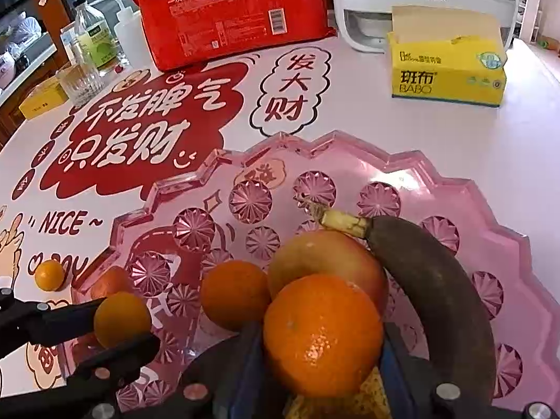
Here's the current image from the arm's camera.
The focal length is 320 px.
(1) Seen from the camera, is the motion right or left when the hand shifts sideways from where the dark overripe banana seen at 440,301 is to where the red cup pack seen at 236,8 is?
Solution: left
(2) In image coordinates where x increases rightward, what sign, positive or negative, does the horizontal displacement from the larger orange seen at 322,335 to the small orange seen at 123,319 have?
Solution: negative
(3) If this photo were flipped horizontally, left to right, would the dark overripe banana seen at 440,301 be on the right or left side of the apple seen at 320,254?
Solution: left
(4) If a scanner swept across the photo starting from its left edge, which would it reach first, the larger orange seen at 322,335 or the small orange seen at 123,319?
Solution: the small orange
